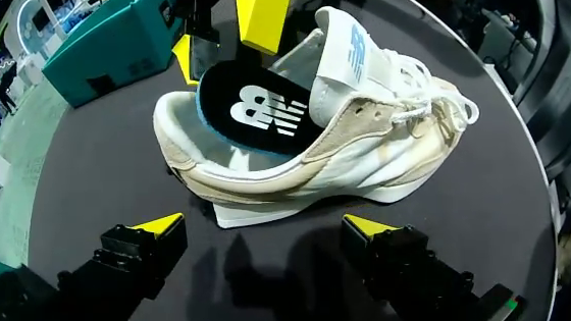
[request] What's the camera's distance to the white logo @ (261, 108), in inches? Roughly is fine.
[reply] 5 inches.
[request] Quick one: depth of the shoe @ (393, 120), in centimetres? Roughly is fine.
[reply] 11 centimetres.
